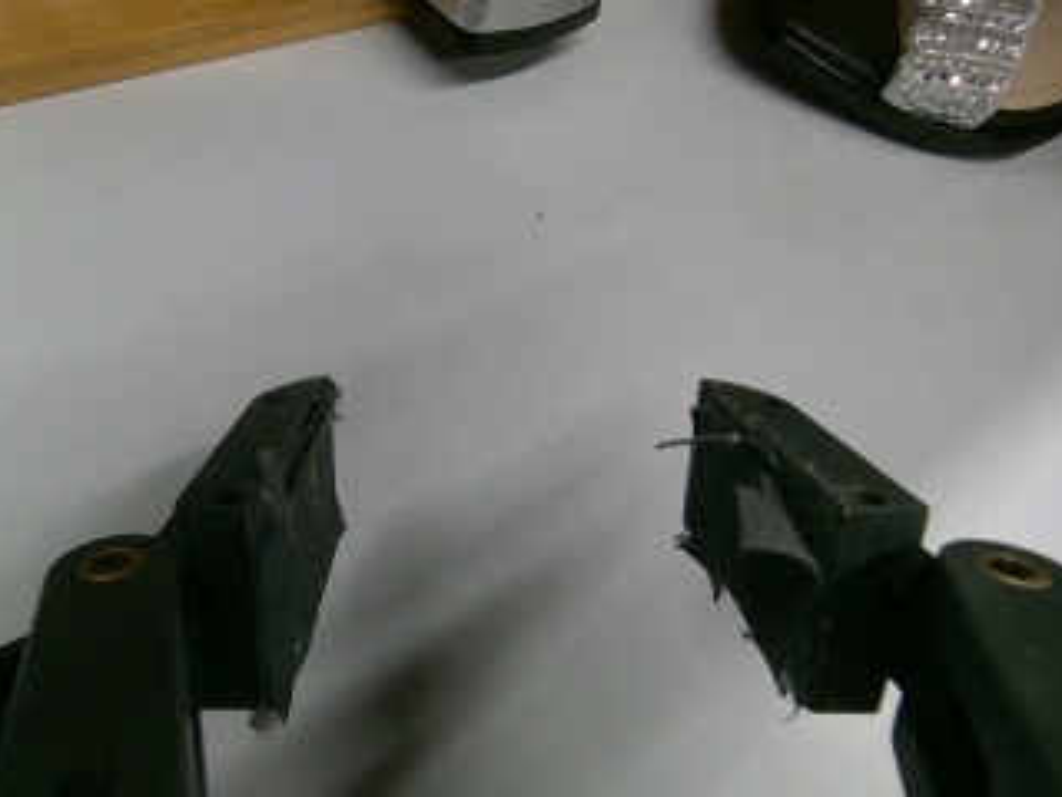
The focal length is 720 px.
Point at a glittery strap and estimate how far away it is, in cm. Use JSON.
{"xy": [960, 64], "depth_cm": 19.6}
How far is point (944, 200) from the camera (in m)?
0.210
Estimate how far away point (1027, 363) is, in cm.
18.3
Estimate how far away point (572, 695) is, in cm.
12.0
